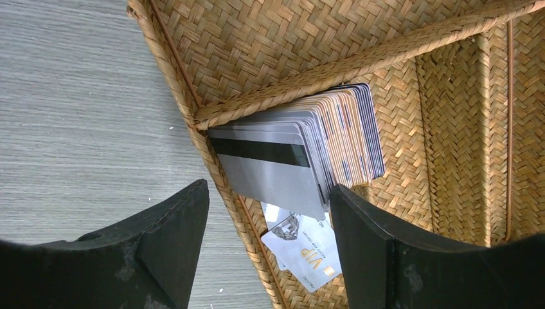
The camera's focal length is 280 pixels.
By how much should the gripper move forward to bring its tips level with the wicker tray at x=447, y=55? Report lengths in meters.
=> 0.087 m.
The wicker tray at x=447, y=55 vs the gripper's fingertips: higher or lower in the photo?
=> Higher.
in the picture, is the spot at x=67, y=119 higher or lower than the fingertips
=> Higher.
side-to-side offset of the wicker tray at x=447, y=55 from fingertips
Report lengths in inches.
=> 4.7 in right.
